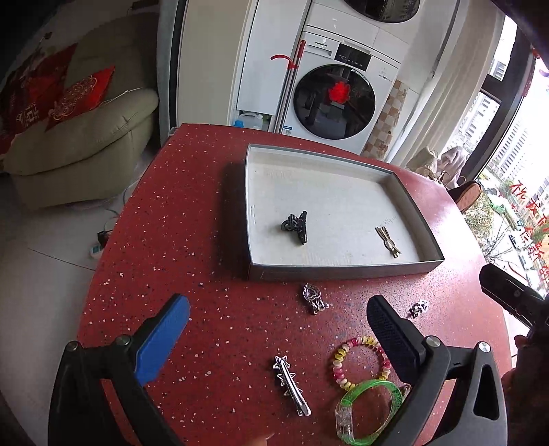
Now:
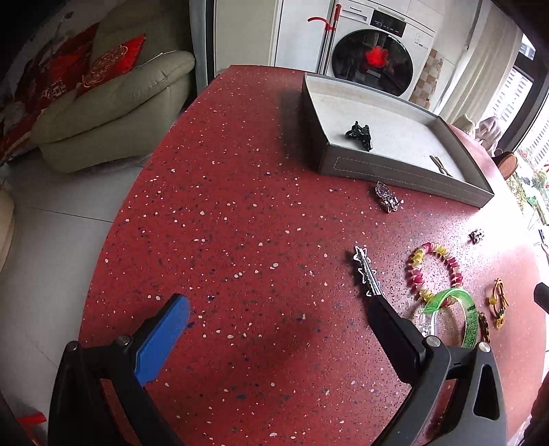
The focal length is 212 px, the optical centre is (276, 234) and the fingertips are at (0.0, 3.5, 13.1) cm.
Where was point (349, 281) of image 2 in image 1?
[270, 384]
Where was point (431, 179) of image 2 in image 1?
[367, 271]
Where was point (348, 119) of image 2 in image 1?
[288, 199]
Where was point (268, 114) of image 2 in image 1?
[207, 202]
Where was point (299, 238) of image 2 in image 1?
[227, 349]
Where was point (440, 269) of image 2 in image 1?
[367, 357]
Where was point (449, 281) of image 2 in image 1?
[377, 365]
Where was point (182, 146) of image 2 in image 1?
[128, 244]
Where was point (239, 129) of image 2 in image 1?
[178, 225]
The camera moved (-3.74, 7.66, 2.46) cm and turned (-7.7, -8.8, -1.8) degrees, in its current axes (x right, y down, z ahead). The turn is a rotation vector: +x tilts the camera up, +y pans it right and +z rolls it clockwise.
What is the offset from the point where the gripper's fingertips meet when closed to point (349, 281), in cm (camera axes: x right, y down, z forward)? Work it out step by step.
Same point in image 1: (270, 384)
Lens distortion: too large to triangulate
Depth by eye ≈ 14.6 cm
Right of the camera ≈ 5.3 cm
Down from the camera ≈ 3.4 cm
Offset = (right, down, depth) − fingertips = (5.3, 3.4, 14.6) − (0.0, 3.5, 13.1) = (5.3, -0.1, 1.5) cm
Would the fingertips close on that exact spot? no
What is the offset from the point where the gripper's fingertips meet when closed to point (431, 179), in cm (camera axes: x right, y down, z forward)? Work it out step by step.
Same point in image 1: (367, 271)
Lens distortion: too large to triangulate
Depth by eye ≈ 18.2 cm
Right of the camera ≈ 17.0 cm
Down from the camera ≈ -6.1 cm
Offset = (right, down, depth) − fingertips = (17.0, -6.1, 18.2) − (0.0, 3.5, 13.1) = (17.0, -9.6, 5.1) cm
Would the fingertips close on that exact spot? no
